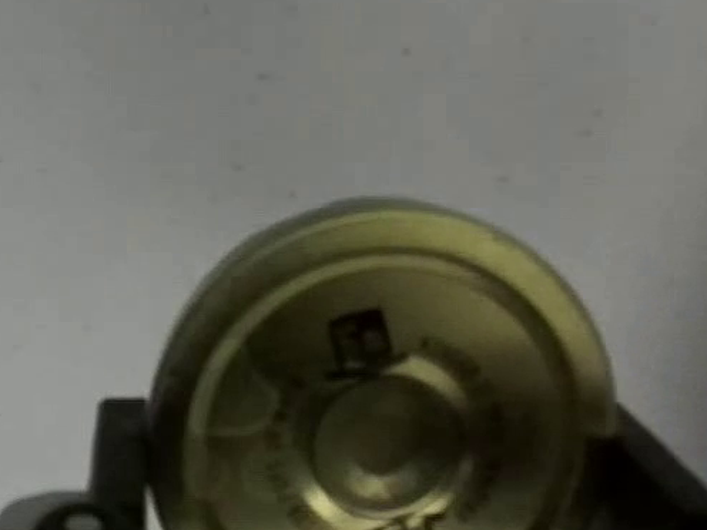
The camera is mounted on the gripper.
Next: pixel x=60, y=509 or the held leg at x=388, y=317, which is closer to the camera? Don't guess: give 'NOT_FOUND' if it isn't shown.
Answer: NOT_FOUND
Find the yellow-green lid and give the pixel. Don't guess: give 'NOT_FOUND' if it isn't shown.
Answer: x=395, y=433
